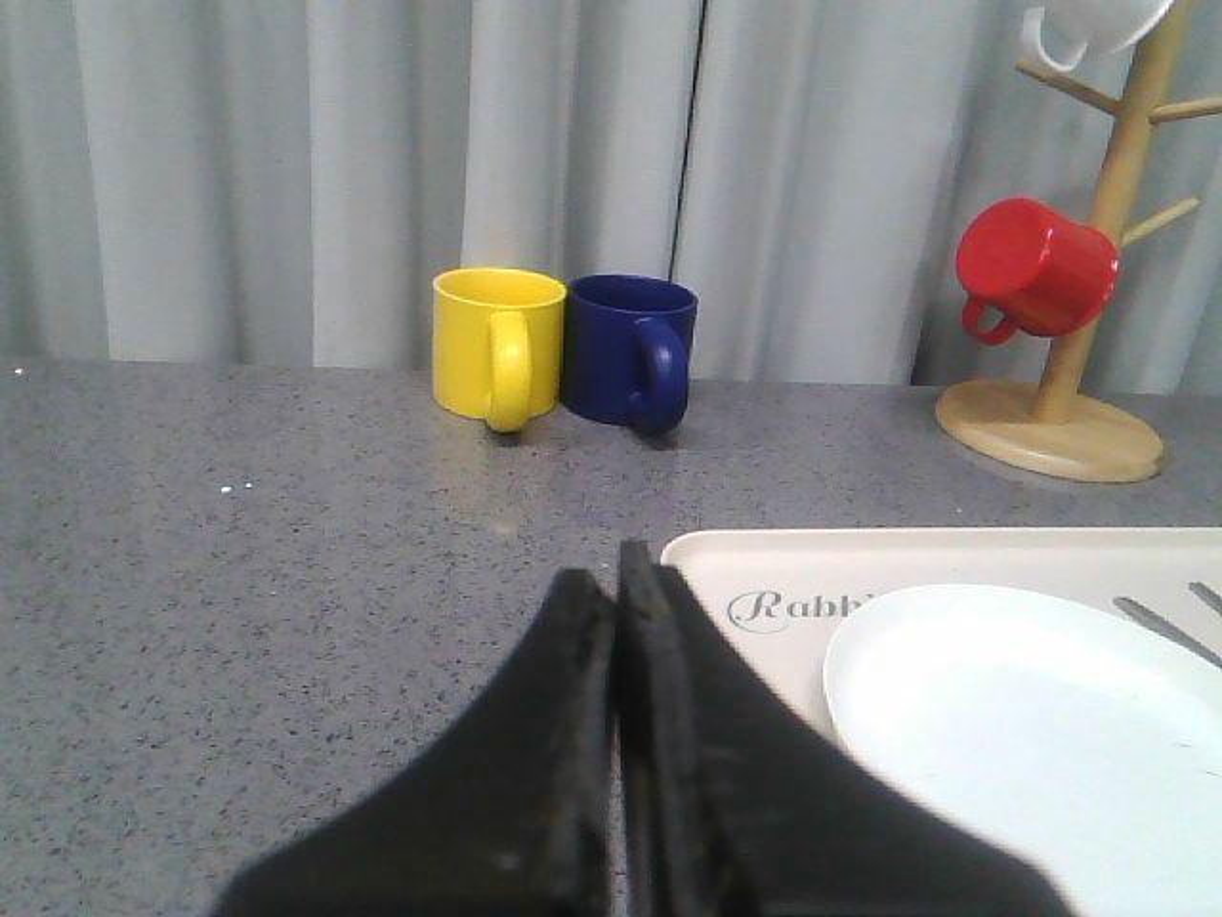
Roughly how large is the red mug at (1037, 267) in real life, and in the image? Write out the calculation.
Real size ~ 8.4 cm
Edges: (1030, 200), (1045, 335)
Size in pixels = sqrt((1045 - 1030)**2 + (335 - 200)**2) = 136 px
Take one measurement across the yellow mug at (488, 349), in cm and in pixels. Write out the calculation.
Real size ~ 8.2 cm
Edges: (434, 349), (560, 349)
Size in pixels = 560 - 434 = 126 px
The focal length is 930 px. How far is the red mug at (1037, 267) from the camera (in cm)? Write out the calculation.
Distance = focal length * real size / size in pixels = 930 * 8.4 / 136 = 57.4 cm
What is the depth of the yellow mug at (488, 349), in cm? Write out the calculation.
Distance = focal length * real size / size in pixels = 930 * 8.2 / 126 = 60.5 cm
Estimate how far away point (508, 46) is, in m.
0.604
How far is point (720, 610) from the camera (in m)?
0.436
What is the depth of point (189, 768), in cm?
32.6
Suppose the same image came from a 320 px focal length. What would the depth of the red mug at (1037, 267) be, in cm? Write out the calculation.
Distance = focal length * real size / size in pixels = 320 * 8.4 / 136 = 19.8 cm
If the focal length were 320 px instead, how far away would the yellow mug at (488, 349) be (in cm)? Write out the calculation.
Distance = focal length * real size / size in pixels = 320 * 8.2 / 126 = 20.8 cm
